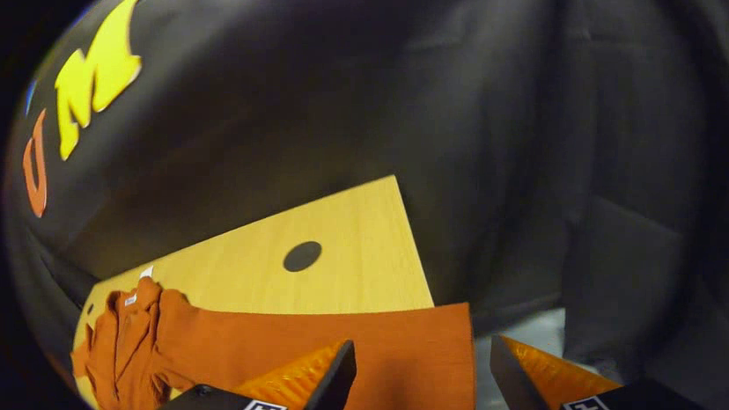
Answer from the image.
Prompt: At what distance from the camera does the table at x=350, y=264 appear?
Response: 301 mm.

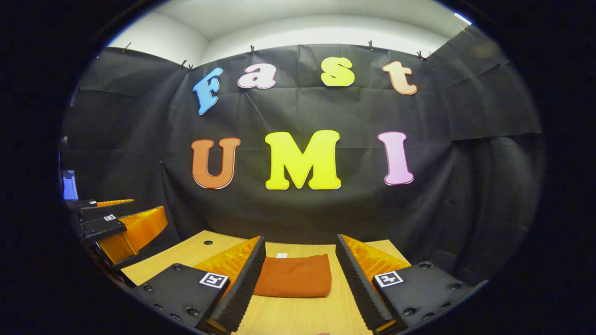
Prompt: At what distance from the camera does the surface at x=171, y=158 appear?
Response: 779 mm.

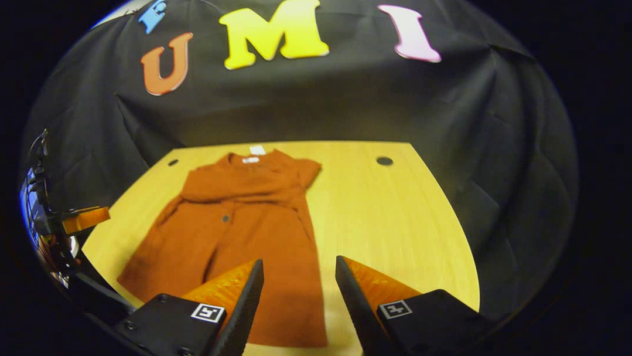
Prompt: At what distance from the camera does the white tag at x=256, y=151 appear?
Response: 692 mm.

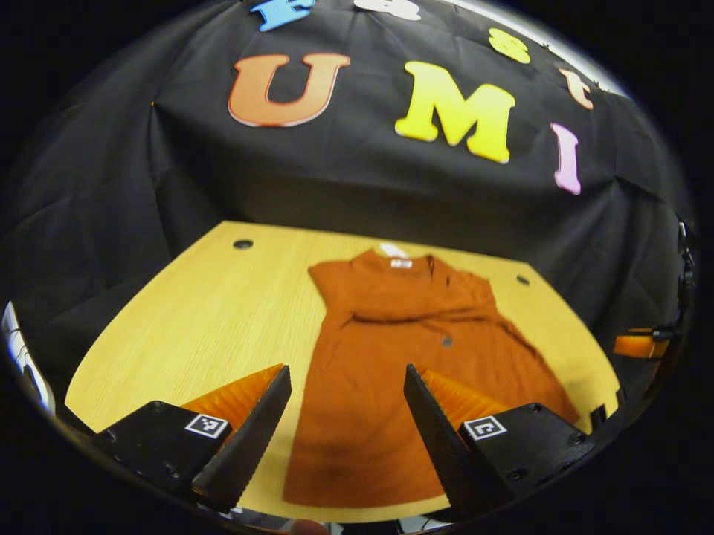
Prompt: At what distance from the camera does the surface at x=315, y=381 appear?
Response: 254 mm.

